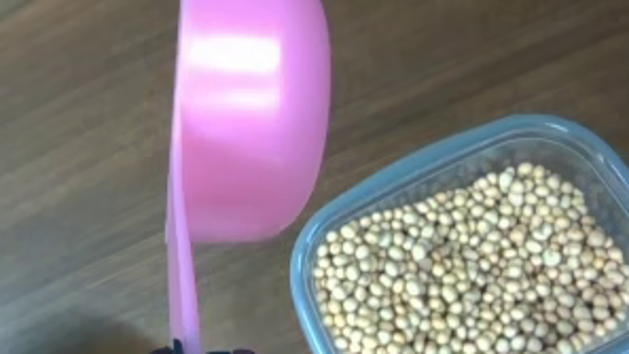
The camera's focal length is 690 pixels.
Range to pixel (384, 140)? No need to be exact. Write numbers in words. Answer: Four hundred twenty-eight millimetres
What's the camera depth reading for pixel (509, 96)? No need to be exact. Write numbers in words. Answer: Four hundred twenty-two millimetres
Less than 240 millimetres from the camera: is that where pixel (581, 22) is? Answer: Nope
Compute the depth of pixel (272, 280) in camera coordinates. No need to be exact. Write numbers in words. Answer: Four hundred thirteen millimetres
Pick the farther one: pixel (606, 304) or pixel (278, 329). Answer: Pixel (278, 329)
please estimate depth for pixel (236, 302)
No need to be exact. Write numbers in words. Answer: Four hundred fourteen millimetres
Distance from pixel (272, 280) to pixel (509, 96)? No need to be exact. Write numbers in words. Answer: One hundred seventy-six millimetres
